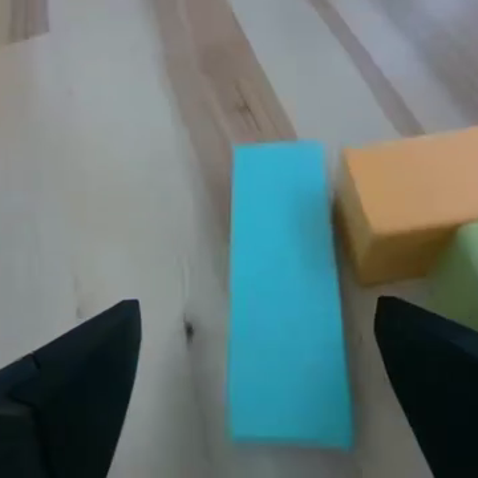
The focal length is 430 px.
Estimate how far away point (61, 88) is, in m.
0.20
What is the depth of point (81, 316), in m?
0.14
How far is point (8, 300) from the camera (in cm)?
14.2
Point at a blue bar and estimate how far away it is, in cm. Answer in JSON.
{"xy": [283, 292], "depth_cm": 11.5}
